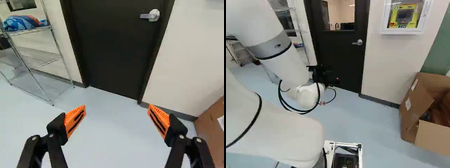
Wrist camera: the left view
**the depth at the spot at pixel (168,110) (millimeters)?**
I'd estimate 1029 millimeters.

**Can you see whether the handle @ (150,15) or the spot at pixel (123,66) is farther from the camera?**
The spot at pixel (123,66) is more distant.

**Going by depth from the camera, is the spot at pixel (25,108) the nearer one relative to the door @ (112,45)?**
nope

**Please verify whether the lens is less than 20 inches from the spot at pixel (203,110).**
nope

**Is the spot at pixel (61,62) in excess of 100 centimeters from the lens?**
yep

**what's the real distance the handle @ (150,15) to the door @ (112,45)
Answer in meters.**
That's roughly 0.430 meters.

